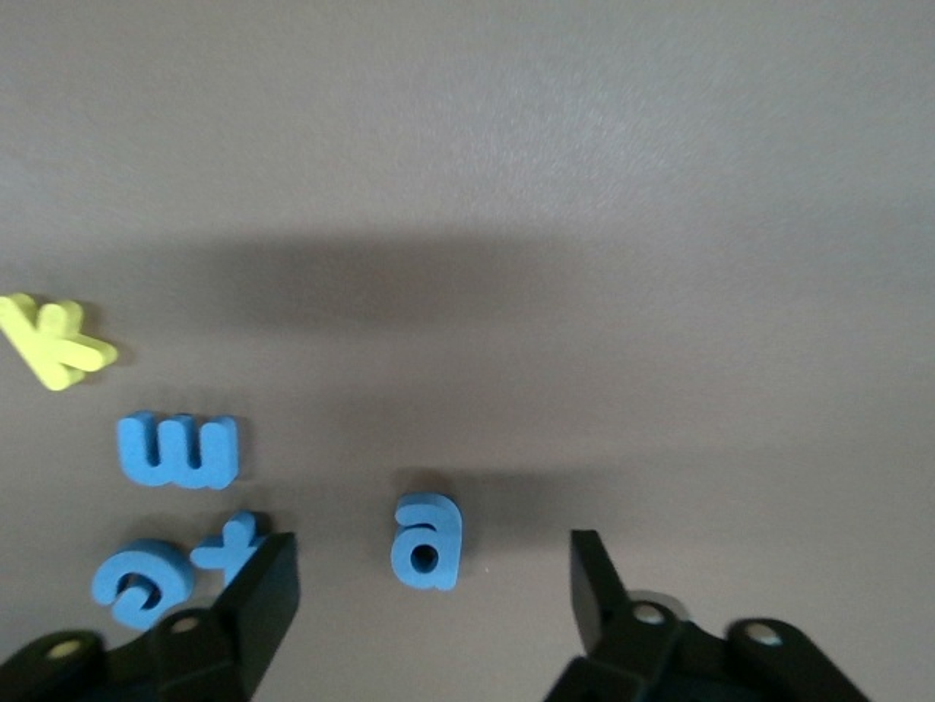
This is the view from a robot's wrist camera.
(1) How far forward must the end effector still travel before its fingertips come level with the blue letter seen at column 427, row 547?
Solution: Approximately 0.034 meters.
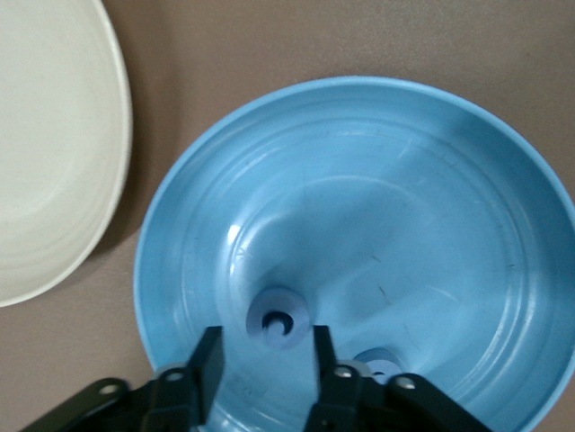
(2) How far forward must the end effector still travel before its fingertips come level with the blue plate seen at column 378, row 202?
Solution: Approximately 0.008 meters.
